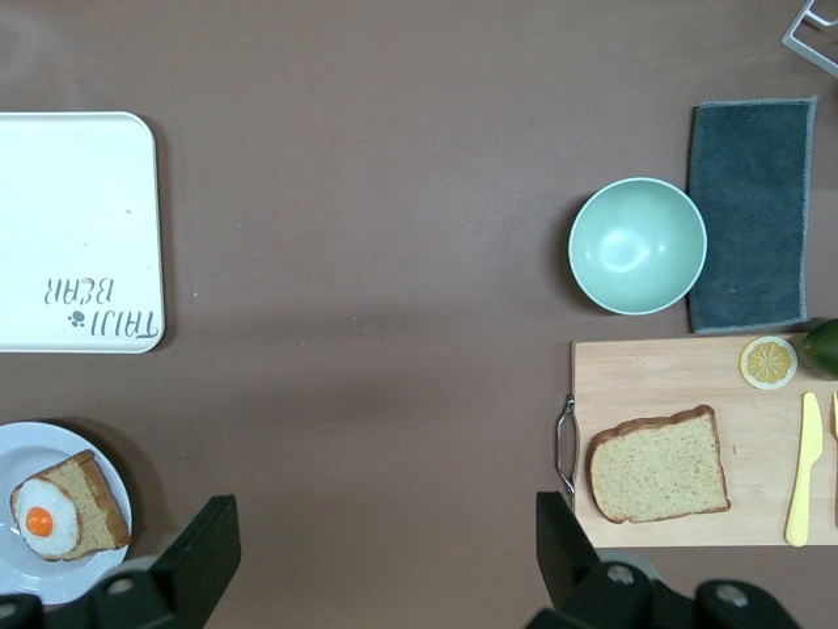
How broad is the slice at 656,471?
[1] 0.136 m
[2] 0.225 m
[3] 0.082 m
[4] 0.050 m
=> 1
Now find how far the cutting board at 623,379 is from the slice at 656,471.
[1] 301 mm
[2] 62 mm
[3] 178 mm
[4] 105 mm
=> 4
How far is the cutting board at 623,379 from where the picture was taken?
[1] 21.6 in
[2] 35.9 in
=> 1
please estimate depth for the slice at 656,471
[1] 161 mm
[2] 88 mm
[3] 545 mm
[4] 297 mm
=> 3
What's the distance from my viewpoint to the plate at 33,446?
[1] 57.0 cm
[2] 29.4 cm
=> 1
